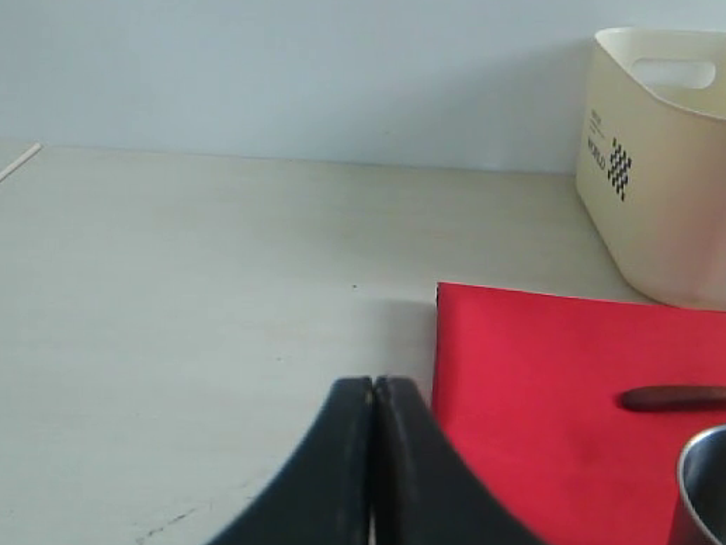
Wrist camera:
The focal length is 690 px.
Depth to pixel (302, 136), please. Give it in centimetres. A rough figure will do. 71 cm
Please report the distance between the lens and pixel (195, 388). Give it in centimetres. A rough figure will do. 42 cm
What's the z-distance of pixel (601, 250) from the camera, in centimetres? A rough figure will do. 57 cm
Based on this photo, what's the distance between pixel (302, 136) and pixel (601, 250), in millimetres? 317 mm
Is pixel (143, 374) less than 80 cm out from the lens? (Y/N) Y
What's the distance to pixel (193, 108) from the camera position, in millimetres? 696 mm
